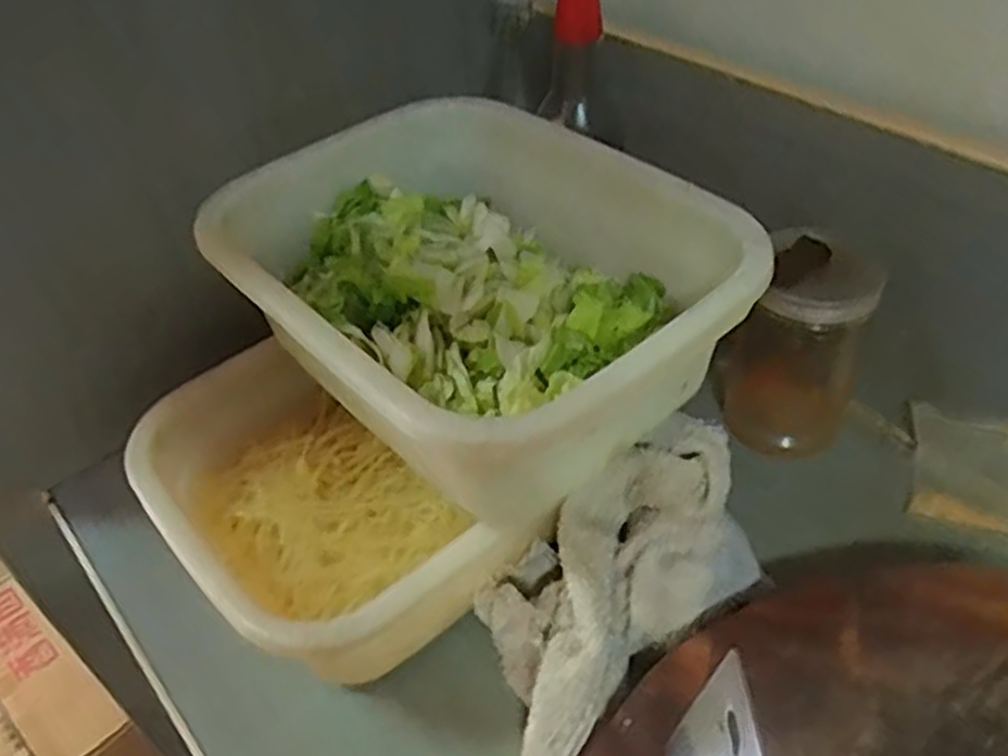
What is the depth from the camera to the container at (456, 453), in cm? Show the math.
Edge pixels: (360, 124), (660, 424)
Physical size across the view: about 25.0 cm
Apparent size = sqrt((660 - 360)^2 + (424 - 124)^2) = 424 px
Focal length: about 830 px
Distance = focal length * physical size / apparent size = 830 * 25.0 / 424 = 48.9 cm
